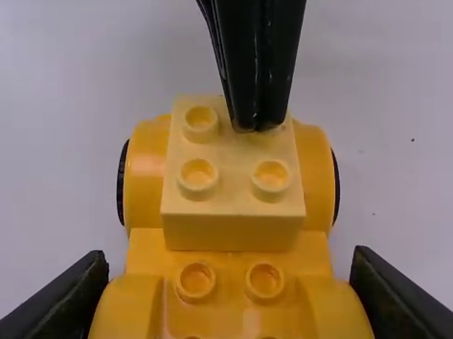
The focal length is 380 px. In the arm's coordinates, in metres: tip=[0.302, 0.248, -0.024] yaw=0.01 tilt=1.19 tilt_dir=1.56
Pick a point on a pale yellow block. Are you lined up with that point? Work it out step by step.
Pale yellow block: pixel (232, 229)
Where the gripper would land if lowered vertically: (230, 270)
Offset right in the image ≈ -0.001 m
Offset up in the image ≈ 0.004 m
Image right, in the arm's axes = (cos(yaw), sin(yaw)) = (cos(0.01), sin(0.01)) = (1.000, 0.010)
Image up, in the arm's axes = (-sin(yaw), cos(yaw)) = (-0.010, 1.000)
Move = offset right · image right + offset up · image up = -0.001 · (1.000, 0.010) + 0.004 · (-0.010, 1.000) = (-0.001, 0.004) m
Target = tip + move = (0.302, 0.248) + (-0.001, 0.004) = (0.301, 0.252) m
Distance to move = √((-0.001)² + 0.004²) = 0.004 m
Lined up (within 0.02 m)? 0.004 < 0.02, so yes
